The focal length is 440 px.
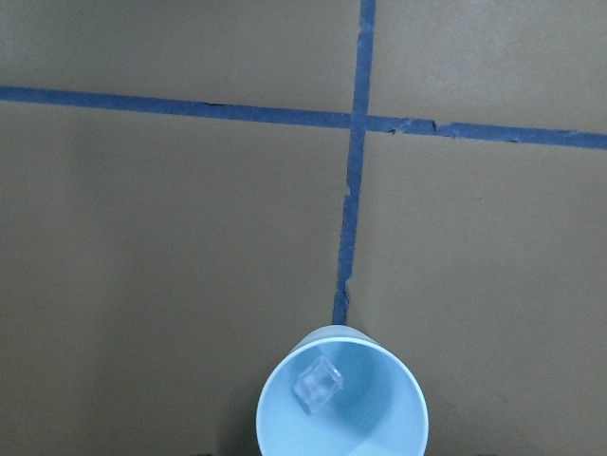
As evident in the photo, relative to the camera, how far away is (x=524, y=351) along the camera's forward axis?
27.2cm

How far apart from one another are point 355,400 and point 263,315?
76 millimetres

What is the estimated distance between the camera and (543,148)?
0.900ft

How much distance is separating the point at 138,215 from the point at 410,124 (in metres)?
0.18

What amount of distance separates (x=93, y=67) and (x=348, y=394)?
0.27 m

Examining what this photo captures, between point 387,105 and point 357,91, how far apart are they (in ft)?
0.07

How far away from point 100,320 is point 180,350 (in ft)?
0.18

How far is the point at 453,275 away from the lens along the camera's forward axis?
0.28 metres

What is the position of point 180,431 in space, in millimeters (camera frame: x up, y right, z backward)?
(-131, -79, -280)

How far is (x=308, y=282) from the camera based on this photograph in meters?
0.28

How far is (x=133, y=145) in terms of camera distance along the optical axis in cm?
28.6

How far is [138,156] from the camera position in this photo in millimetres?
285

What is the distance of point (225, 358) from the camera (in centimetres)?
28.0

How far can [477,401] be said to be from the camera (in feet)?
0.89

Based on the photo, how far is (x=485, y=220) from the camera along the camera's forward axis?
275 mm

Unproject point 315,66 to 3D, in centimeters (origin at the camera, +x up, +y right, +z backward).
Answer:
(10.3, 0.7, -28.2)

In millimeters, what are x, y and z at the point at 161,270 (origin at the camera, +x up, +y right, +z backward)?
(-28, -92, -283)

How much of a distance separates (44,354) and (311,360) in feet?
0.57
